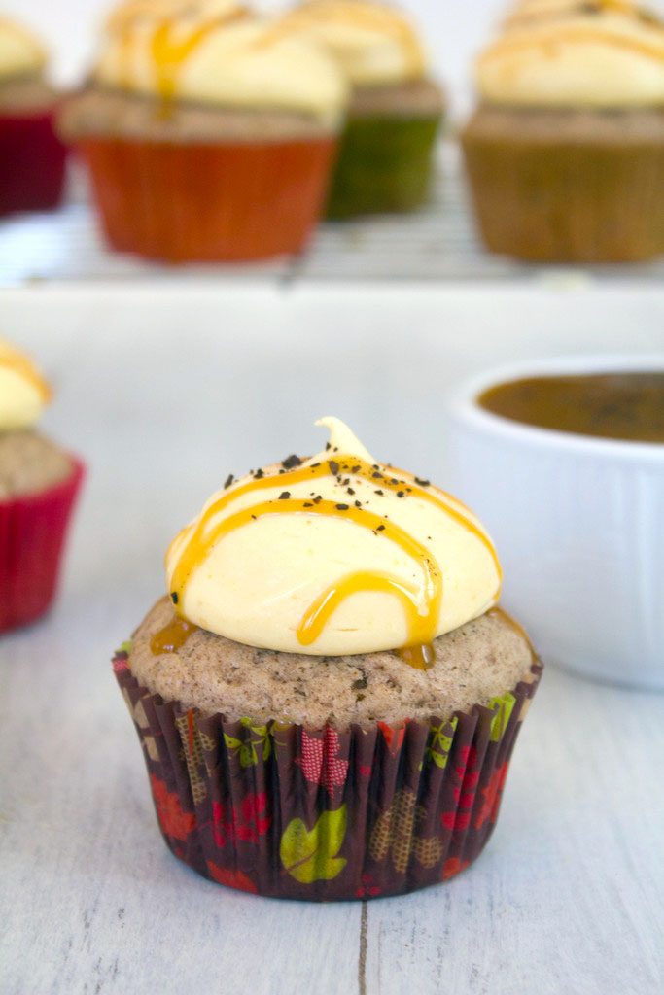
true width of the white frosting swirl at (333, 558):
5.4 cm
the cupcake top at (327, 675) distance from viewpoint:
35.2 cm
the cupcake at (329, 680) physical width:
6.9 cm
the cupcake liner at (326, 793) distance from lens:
35.3 cm
